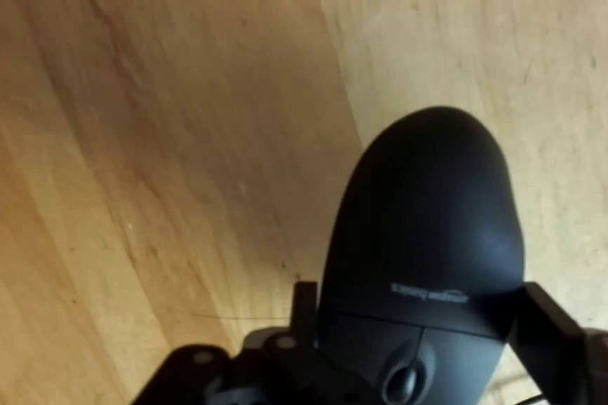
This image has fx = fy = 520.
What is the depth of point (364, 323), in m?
0.151
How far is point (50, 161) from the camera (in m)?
0.218
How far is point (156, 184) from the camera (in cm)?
21.7
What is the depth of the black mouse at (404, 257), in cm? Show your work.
Physical span: about 5.7 cm
Endpoints: (331, 239), (521, 287)
Span in pixels = sqrt((521 - 331)^2 + (287 - 239)^2) = 196 px
Distance = focal length * physical span / span in pixels = 520 * 5.7 / 196 = 15.1 cm
